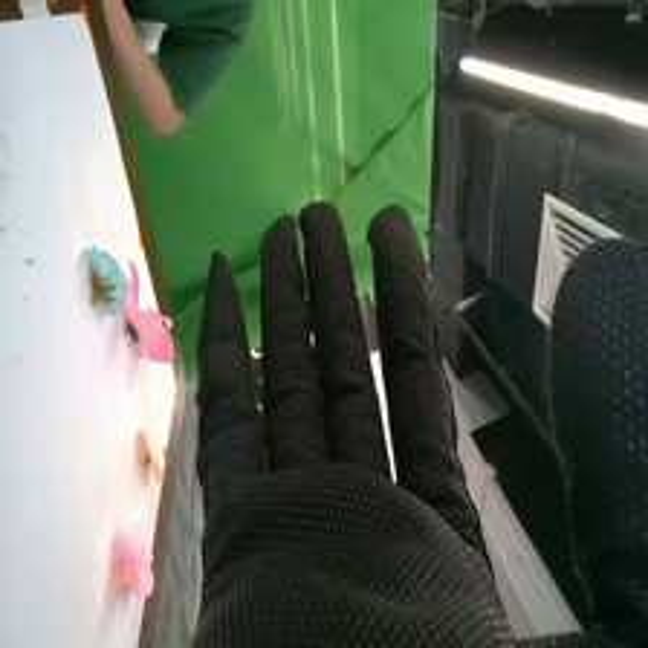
How far from the camera would you say the bright pink flower at <148, 334> is? Tell me briefly. Not visible? Then just say "absent". -> About 0.37 m from the camera.
what depth is the surface at <461, 128> at
Tell me briefly. -> Roughly 2.76 m.
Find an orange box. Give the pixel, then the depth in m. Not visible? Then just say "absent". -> absent
At which pixel can you see the blue flower, and how far away, in m? Not visible? Then just say "absent". -> <105, 282>, 0.31 m
How far is the surface at <496, 99> to the paler pink flower at <131, 565>? Tell me briefly. Not visible? Then just say "absent". -> Approximately 2.75 m.
